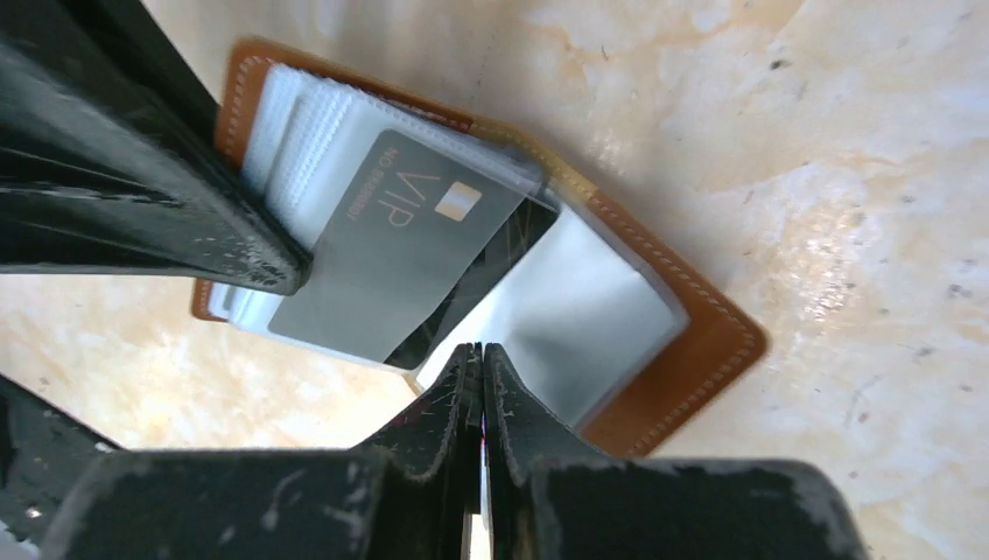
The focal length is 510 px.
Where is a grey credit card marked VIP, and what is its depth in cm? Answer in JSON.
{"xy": [416, 218], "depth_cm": 13.3}
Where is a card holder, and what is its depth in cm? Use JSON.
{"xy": [719, 344], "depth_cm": 11.9}
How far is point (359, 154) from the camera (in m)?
0.120
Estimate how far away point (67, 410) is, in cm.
29.3
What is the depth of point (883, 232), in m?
0.130
